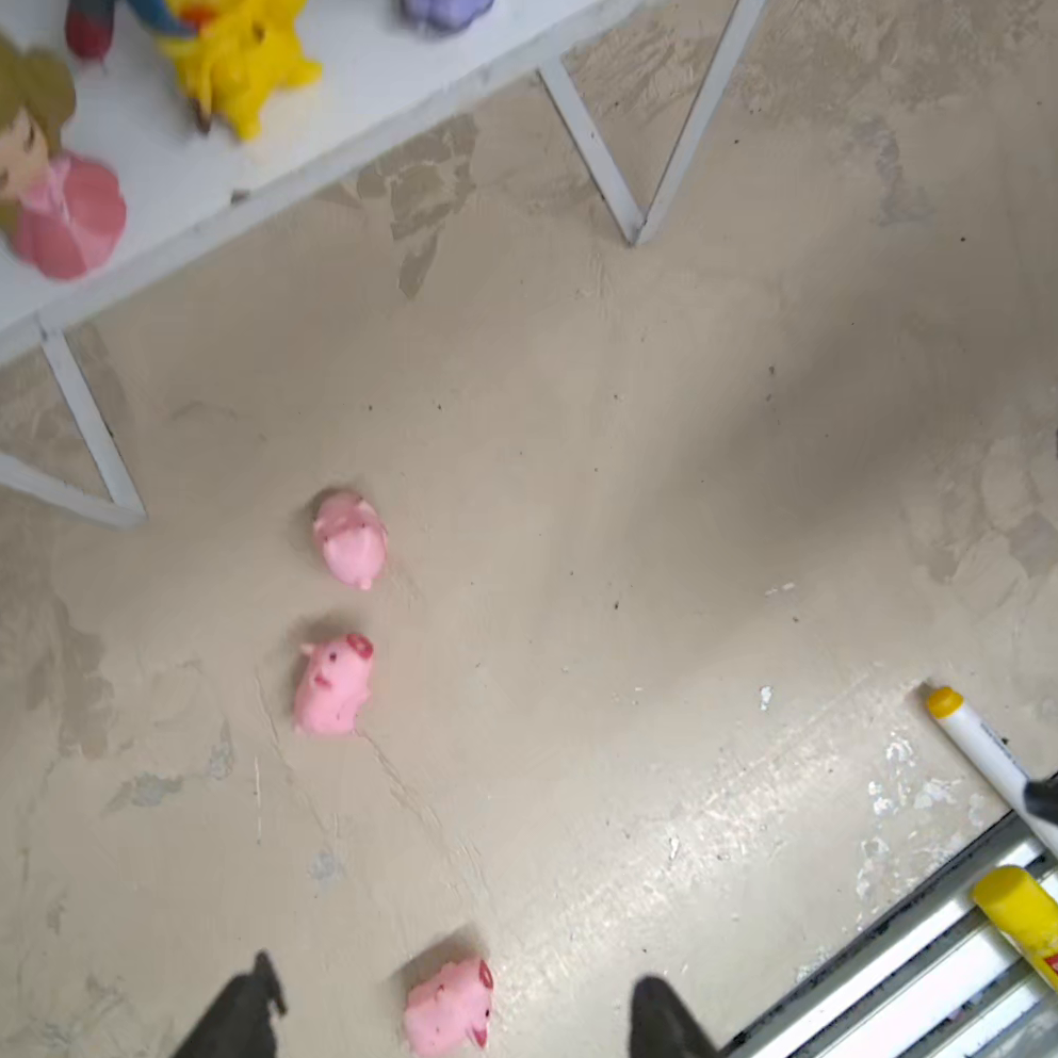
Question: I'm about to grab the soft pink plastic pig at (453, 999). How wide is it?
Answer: 3.9 cm.

